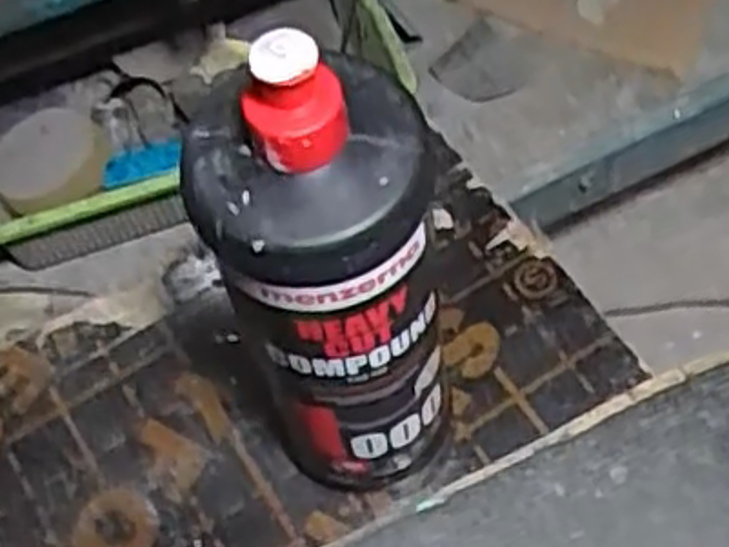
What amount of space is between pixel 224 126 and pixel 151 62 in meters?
0.536

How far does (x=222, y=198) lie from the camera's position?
34.7 centimetres

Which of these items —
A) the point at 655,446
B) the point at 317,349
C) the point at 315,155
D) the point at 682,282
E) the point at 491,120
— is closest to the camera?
the point at 315,155

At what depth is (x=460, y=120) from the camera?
0.863m

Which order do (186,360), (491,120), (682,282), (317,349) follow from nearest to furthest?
(317,349)
(186,360)
(682,282)
(491,120)

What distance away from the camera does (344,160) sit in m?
0.345

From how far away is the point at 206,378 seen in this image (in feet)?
1.893

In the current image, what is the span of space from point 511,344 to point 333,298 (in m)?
0.223

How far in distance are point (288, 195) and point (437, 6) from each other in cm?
63.6

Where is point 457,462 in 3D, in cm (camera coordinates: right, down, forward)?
(4.5, 9.2, 54.0)

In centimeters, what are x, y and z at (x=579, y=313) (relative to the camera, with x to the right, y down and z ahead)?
(11.2, 2.1, 57.9)

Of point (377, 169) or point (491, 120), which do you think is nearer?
point (377, 169)

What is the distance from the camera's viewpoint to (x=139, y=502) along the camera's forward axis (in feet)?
1.793

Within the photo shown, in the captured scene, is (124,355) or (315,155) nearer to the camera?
(315,155)

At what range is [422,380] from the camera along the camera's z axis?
1.491 feet

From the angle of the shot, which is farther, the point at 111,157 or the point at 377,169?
the point at 111,157

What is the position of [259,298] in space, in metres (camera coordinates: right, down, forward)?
(-0.034, 0.008, 0.370)

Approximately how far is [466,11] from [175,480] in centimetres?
52.5

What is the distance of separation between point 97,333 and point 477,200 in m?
0.215

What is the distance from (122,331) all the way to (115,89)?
307 mm

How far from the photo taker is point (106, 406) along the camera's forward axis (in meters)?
0.574

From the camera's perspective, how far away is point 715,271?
0.777 metres

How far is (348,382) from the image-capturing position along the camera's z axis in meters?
0.422
